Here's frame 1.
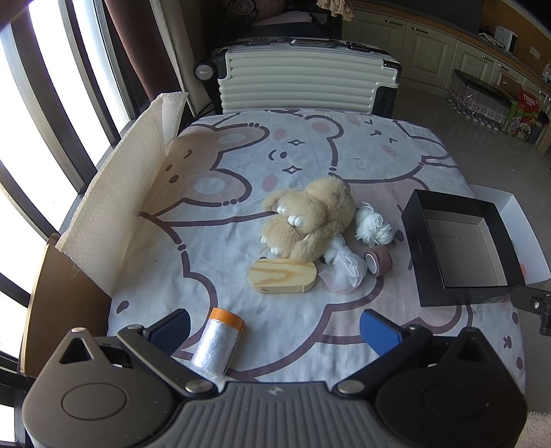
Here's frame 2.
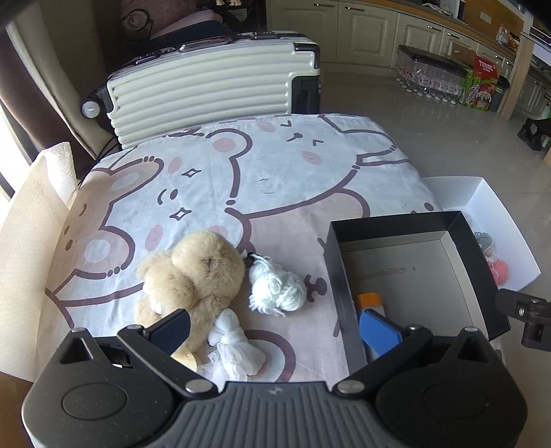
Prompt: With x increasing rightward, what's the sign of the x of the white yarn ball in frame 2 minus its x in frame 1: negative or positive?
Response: negative

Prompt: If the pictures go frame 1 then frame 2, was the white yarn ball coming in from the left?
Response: no

